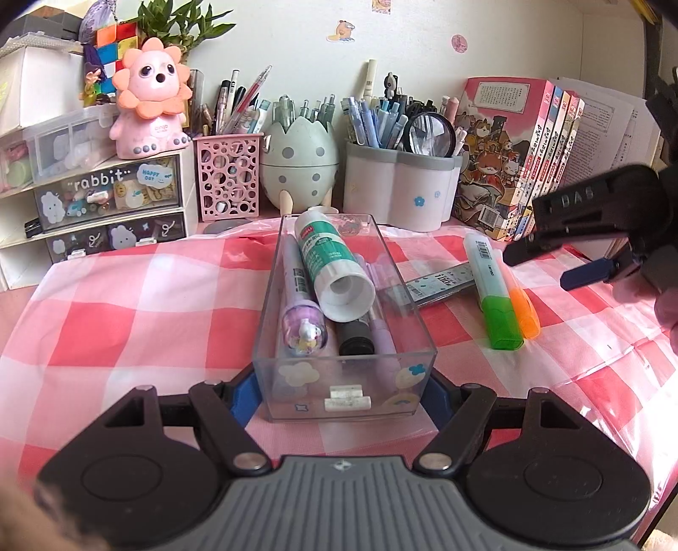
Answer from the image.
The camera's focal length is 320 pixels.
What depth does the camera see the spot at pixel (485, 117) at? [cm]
It's about 35.9 cm away.
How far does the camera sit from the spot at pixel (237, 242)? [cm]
Close to 26.1 cm.
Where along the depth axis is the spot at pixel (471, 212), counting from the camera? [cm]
Depth: 39.3 cm.
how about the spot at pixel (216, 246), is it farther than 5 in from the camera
Yep.
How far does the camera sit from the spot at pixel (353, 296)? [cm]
Close to 16.0 cm.
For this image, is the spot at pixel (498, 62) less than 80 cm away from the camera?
Yep.
